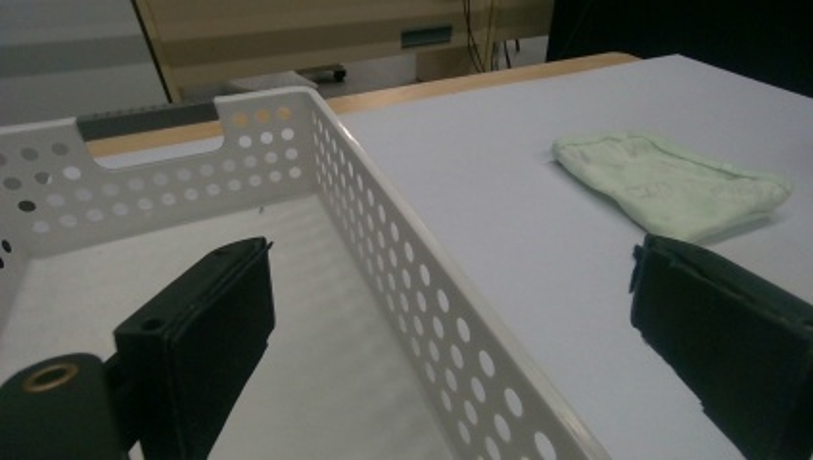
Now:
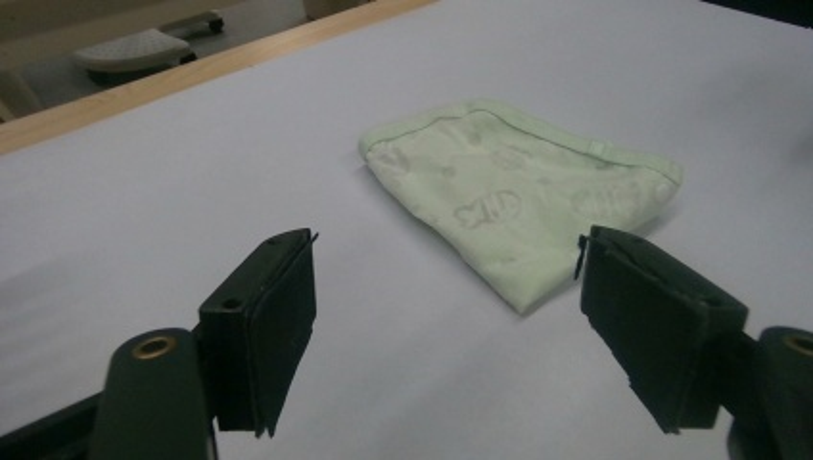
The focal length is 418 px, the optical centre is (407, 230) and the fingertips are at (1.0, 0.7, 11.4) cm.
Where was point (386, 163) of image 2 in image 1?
[574, 158]
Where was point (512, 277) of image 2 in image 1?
[669, 227]
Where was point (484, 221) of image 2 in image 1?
[647, 196]
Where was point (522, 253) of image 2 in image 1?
[675, 216]
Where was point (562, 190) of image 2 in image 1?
[703, 186]
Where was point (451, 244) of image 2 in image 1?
[622, 208]
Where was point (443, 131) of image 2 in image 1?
[611, 146]
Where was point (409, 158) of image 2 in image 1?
[589, 157]
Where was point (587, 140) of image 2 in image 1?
[719, 162]
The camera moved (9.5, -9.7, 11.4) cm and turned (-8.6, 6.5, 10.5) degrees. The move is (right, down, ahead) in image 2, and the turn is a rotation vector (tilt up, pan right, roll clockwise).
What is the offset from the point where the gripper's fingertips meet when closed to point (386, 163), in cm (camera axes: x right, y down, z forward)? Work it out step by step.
Match in image 1: (574, 158)
Lens distortion: small
With the camera's turn undone = (574, 158) rotated by (8.6, -6.5, -10.5) degrees = (506, 70)
Disparity in x = 506 − 386 = 120 px
Pixels from centre = 506 − 407 = 99 px
Depth = (focal length × move right − pixels from centre × move ahead) ÷ disparity = (418 × 9.5 − 99 × 11.4) ÷ 120 = (3971 − 1128.6) ÷ 120 = 2842.4 ÷ 120 = 23.7 cm
Right of the camera = (x − centre x) × depth ÷ focal length = (386 − 407) × 23.7 ÷ 418 = -1.2 cm
Down from the camera = (y − centre y) × depth ÷ focal length = (163 − 230) × 23.7 ÷ 418 = -3.8 cm
From the fingertips = (right, down, depth) − fingertips = (-1.2, -3.8, 23.7) − (1.0, 0.7, 11.4) = (-2.2, -4.5, 12.3) cm
Between the fingers? no
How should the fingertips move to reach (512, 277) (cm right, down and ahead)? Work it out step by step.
Match in image 1: (669, 227)
Lens distortion: small
With the camera's turn undone = (669, 227) rotated by (8.6, -6.5, -10.5) degrees = (601, 124)
Disparity in y = 124 − 277 = -153 px
Pixels from centre = 124 − 230 = -106 px
Depth = (focal length × move down − pixels from centre × move ahead) ÷ disparity = (418 × (-9.7) − (-106) × 11.4) ÷ (-153) = (-4054.6 − (-1208.4)) ÷ (-153) = -2846.2 ÷ (-153) = 18.6 cm
Right of the camera = (x − centre x) × depth ÷ focal length = (512 − 407) × 18.6 ÷ 418 = 4.7 cm
Down from the camera = (y − centre y) × depth ÷ focal length = (277 − 230) × 18.6 ÷ 418 = 2.1 cm
From the fingertips = (right, down, depth) − fingertips = (4.7, 2.1, 18.6) − (1.0, 0.7, 11.4) = (3.7, 1.4, 7.2) cm
Between the fingers? no
